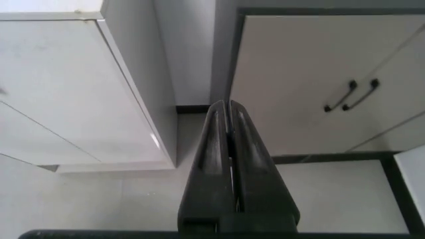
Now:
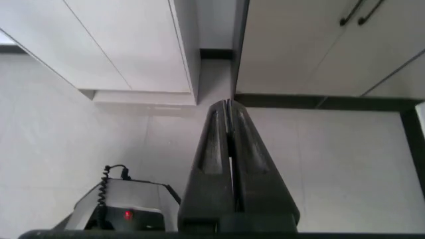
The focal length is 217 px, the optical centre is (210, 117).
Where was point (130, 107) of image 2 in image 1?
[101, 175]
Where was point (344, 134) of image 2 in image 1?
[331, 188]
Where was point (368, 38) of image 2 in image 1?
[350, 115]
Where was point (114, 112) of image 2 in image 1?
[83, 182]
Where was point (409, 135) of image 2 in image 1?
[393, 183]
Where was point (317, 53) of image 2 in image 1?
[299, 128]
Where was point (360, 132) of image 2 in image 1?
[346, 184]
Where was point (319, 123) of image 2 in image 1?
[304, 178]
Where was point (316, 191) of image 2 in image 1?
out of view
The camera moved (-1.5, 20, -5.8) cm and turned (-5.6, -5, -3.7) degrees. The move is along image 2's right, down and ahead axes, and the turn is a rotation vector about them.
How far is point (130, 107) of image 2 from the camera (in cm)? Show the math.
Match in image 1: (101, 175)
Lens distortion: small
With the camera's turn undone = (101, 175) rotated by (5.6, 5, 3.7) degrees = (123, 145)
Parallax in y = 145 - 107 = 38 px
Pixels from centre = 145 - 117 = 28 px
Depth = (focal length * move down - pixels from centre * move ahead) / parallax = (217 * 20 - 28 * (-5.8)) / 38 = (4340 - (-162.4)) / 38 = 4502.4 / 38 = 118.5 cm
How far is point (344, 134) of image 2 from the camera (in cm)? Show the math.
Match in image 1: (331, 188)
Lens distortion: small
With the camera's turn undone = (331, 188) rotated by (5.6, 5, 3.7) degrees = (349, 177)
Parallax in y = 177 - 134 = 43 px
Pixels from centre = 177 - 117 = 60 px
Depth = (focal length * move down - pixels from centre * move ahead) / parallax = (217 * 20 - 60 * (-5.8)) / 43 = (4340 - (-348)) / 43 = 4688 / 43 = 109.0 cm
